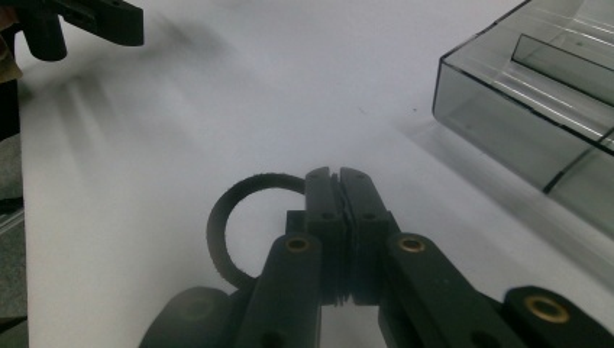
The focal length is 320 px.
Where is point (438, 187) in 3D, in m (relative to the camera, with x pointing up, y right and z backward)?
(-0.007, 0.063, -0.150)

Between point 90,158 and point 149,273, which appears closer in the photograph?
point 149,273

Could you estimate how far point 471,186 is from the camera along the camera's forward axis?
14.7cm

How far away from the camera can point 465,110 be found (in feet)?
0.453

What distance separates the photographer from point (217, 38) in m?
0.265

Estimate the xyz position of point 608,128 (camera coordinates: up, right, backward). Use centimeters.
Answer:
(2.1, 14.1, -14.6)

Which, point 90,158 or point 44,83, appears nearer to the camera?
point 90,158

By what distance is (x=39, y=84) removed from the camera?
287 millimetres

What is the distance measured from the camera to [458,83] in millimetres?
131

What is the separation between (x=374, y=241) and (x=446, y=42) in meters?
0.181

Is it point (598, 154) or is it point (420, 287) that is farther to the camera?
point (598, 154)

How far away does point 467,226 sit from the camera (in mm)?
137

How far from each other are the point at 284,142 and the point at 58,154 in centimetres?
17.0

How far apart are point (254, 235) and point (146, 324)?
0.202 ft

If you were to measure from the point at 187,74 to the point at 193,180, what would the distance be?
4.15 inches

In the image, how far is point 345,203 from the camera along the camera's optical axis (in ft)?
0.286

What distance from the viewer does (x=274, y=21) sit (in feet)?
0.856

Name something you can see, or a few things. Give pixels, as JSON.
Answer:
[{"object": "black rubber ring", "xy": [230, 218]}]
